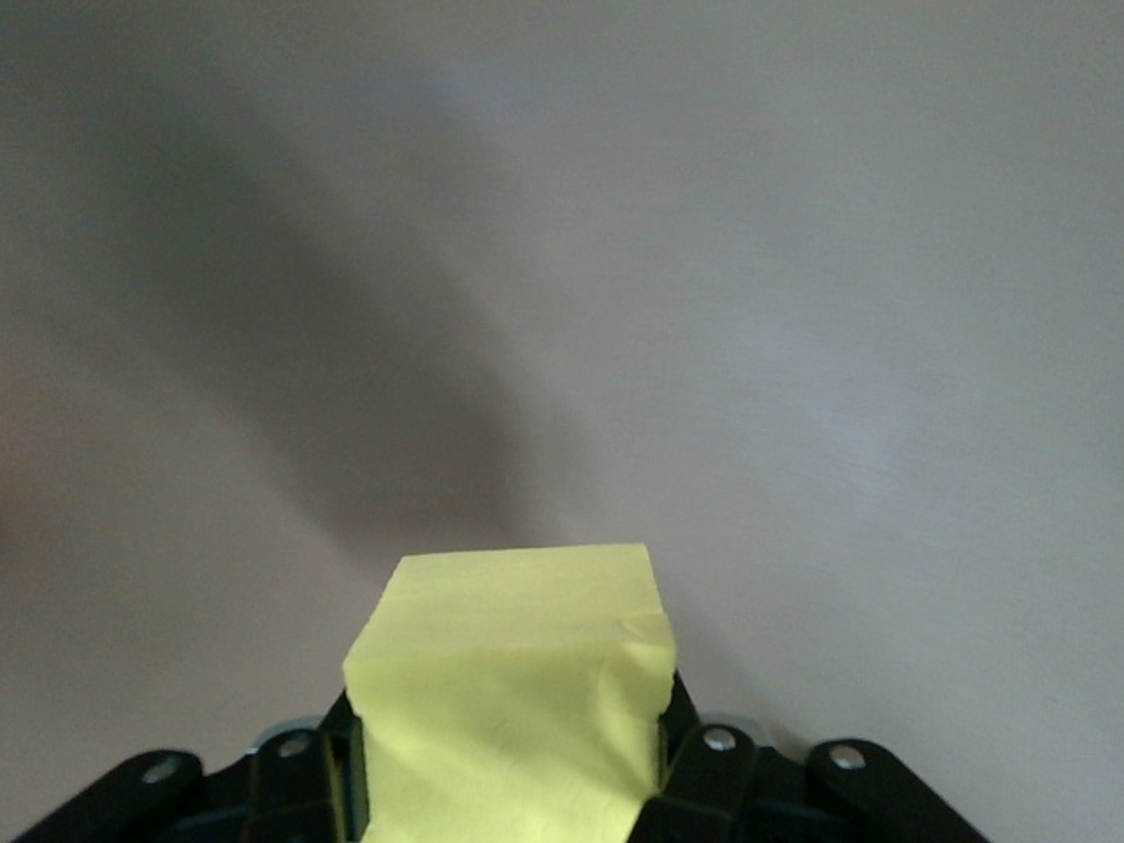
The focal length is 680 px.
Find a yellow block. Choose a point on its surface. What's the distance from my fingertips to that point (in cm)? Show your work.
Where the fingertips would meet: pixel (521, 671), depth: about 16.4 cm
Yellow block: pixel (510, 671), depth: about 12.6 cm
Ahead = object depth - fingertip depth = 12.6 - 16.4 = -3.8 cm
Right of the fingertips: about 0.0 cm
Down from the fingertips: about -1.4 cm
Total distance = sqrt(ahead^2 + right^2 + down^2) = sqrt((-3.8)^2 + 0.0^2 + (-1.4)^2) = 4.0 cm
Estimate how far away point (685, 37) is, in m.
0.22
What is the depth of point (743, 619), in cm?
26.7
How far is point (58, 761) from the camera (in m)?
0.29
